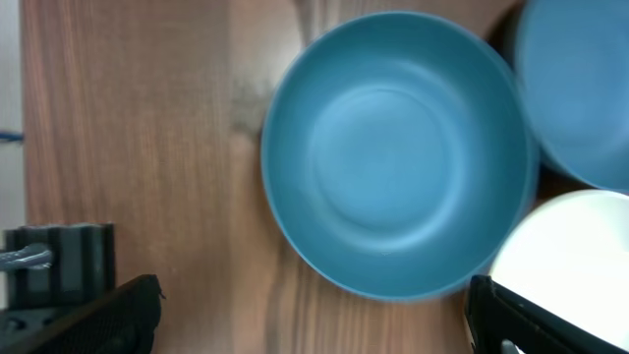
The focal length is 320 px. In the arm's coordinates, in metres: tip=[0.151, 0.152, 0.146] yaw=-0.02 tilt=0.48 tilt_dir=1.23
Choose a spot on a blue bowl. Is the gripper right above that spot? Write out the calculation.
Blue bowl: at (400, 152)
Where the gripper would land: (283, 227)
Gap right in the picture ≈ 0.100 m
Gap up in the picture ≈ 0.055 m
Picture right, in the arm's axes = (cos(yaw), sin(yaw)) = (cos(-0.02), sin(-0.02)) = (1.000, -0.020)
Picture up, in the arm's axes = (-sin(yaw), cos(yaw)) = (0.020, 1.000)
Move = gap right · picture right + gap up · picture up = 0.100 · (1.000, -0.020) + 0.055 · (0.020, 1.000) = (0.101, 0.053) m
Goal = tip + move = (0.151, 0.152) + (0.101, 0.053) = (0.252, 0.205) m
Distance to move = √(0.101² + 0.053²) = 0.114 m
Lined up (within 0.02 m)? 0.114 ≥ 0.02, so no
